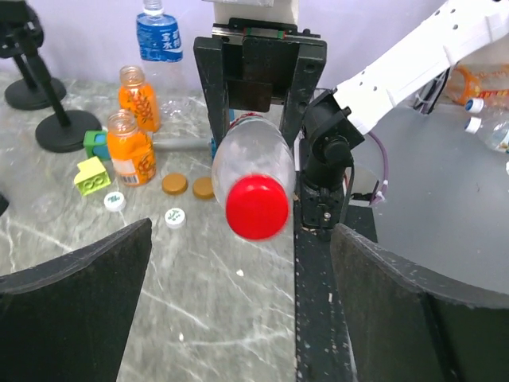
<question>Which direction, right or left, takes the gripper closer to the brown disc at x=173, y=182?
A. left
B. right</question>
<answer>A. left</answer>
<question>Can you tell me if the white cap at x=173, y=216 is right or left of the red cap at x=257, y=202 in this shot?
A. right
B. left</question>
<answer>B. left</answer>
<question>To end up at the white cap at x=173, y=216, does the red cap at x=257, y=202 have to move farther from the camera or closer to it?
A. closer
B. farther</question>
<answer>B. farther</answer>
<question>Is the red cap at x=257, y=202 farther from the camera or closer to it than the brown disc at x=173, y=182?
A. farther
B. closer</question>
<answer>B. closer</answer>
